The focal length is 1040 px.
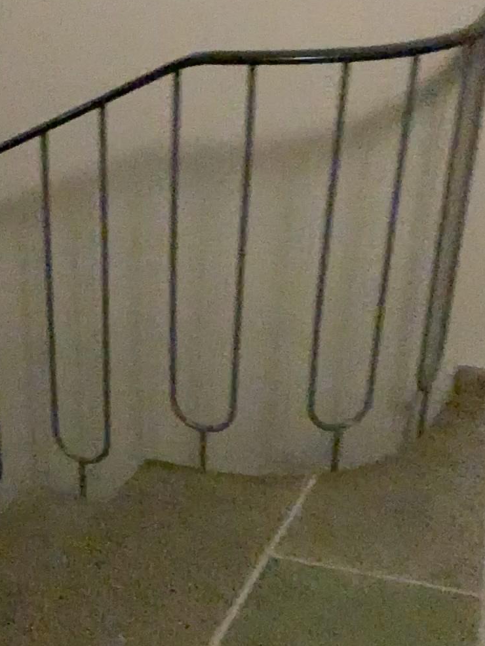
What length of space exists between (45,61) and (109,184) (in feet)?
1.16

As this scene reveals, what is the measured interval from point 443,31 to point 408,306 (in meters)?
0.62

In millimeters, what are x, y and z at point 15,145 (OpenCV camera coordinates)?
(-517, -406, 2353)

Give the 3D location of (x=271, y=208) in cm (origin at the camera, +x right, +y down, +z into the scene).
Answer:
(7, -27, 243)

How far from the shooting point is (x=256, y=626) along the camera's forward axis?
1.87 m

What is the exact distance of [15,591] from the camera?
202 centimetres

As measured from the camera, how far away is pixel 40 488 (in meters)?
2.68

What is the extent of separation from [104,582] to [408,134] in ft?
3.76

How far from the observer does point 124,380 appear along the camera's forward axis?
102 inches

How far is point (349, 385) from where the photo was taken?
8.06 ft

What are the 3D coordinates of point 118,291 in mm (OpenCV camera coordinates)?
(-301, -75, 2525)

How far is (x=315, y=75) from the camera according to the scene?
2.30 meters

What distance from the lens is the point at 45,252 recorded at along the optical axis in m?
2.37

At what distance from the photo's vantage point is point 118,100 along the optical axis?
233 centimetres

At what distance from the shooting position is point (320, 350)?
2.41 m
